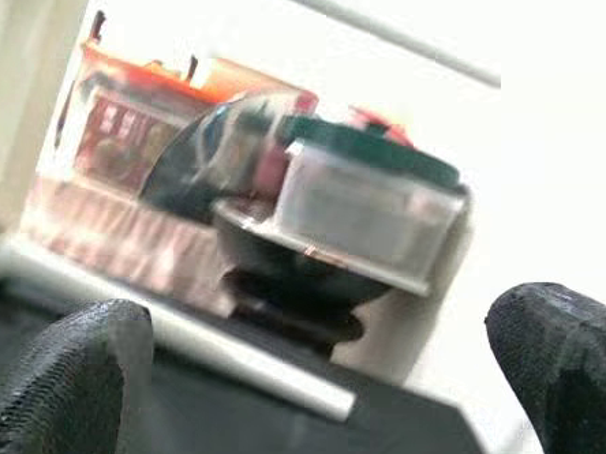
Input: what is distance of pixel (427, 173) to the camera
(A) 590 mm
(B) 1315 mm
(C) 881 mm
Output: C
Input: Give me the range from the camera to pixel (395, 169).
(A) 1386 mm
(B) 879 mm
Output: B
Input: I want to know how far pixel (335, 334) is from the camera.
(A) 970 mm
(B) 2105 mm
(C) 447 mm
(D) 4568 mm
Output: A
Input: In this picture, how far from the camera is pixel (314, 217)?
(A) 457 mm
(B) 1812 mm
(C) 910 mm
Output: C
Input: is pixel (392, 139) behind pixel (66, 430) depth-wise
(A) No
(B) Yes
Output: B
